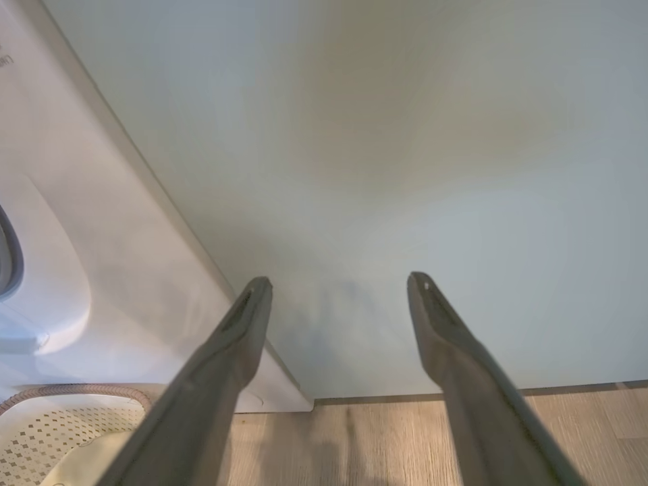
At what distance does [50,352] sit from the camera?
0.38 m

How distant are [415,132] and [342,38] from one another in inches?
2.17

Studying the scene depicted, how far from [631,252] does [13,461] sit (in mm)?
765

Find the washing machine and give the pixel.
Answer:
(112, 270)

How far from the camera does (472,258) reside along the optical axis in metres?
0.22

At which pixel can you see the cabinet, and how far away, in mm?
[449, 168], 174 mm

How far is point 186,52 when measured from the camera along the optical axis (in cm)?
14.4

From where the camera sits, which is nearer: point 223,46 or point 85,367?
point 223,46

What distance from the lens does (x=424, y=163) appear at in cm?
17.3

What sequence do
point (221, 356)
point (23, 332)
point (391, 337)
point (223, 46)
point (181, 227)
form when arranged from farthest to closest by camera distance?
point (23, 332), point (391, 337), point (181, 227), point (223, 46), point (221, 356)

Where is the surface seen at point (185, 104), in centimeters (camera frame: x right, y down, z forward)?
(-6.7, -6.7, 16.1)

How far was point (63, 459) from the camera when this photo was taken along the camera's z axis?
0.52 m

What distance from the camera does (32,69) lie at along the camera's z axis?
6.06 inches

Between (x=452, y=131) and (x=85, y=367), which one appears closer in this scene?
(x=452, y=131)

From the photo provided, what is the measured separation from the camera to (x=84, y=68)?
6.07 inches

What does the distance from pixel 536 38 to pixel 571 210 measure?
4.25 inches

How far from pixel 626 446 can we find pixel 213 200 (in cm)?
54.4

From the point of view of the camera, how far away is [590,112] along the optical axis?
5.77 inches

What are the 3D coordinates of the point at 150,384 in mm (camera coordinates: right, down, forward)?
(-218, 179, 420)
